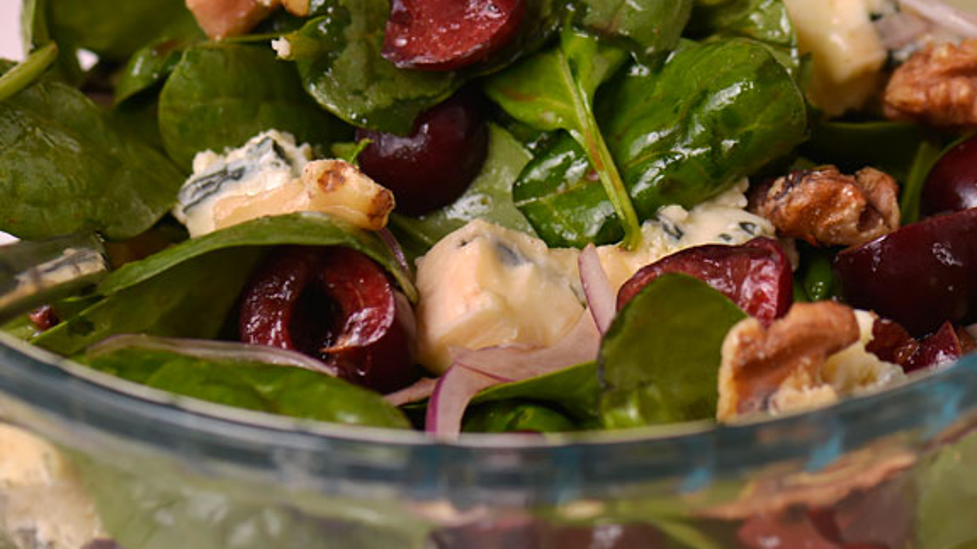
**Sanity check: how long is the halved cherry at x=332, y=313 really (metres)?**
0.023 m

